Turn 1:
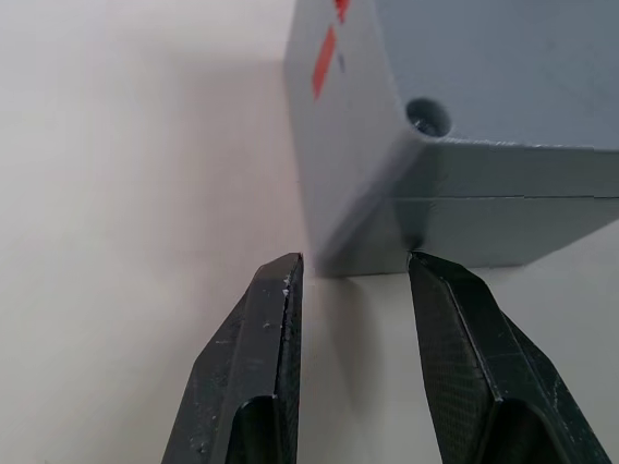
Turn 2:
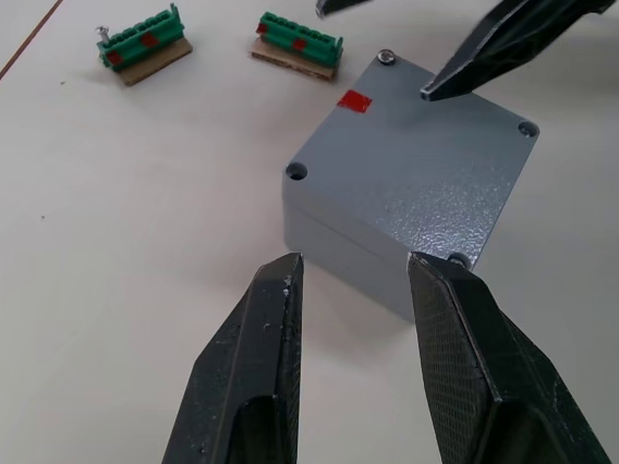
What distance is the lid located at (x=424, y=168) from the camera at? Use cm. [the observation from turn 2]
15.3 centimeters.
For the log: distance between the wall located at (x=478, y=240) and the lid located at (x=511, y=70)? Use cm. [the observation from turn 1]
I'd say 4.0 centimeters.
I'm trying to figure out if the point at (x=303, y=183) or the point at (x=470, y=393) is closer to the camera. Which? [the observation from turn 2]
The point at (x=470, y=393) is closer.
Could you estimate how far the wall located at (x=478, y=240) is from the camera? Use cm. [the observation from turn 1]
10.2 centimeters from the camera.
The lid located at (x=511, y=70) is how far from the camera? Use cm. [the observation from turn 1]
7.9 centimeters.
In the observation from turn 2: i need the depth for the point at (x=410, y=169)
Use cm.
Somewhere near 15.2 centimeters.
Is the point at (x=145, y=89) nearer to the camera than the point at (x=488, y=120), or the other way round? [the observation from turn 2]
It looks like the point at (x=488, y=120) is nearer.
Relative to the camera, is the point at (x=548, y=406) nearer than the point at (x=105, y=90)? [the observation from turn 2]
yes
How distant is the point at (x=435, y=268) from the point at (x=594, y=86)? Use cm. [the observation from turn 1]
Best guess: 4.8 centimeters.
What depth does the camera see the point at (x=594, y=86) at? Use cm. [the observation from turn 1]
Roughly 8.2 centimeters.
